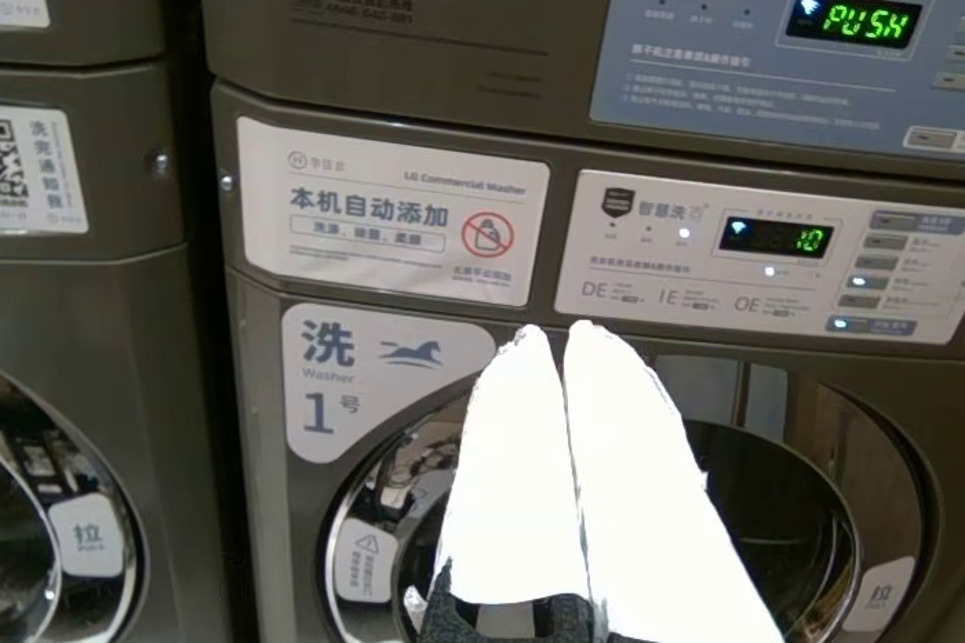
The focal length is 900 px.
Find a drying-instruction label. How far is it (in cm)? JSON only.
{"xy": [381, 215], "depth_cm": 56.3}
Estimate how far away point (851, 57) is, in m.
0.49
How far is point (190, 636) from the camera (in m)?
0.90
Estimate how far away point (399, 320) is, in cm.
61.4
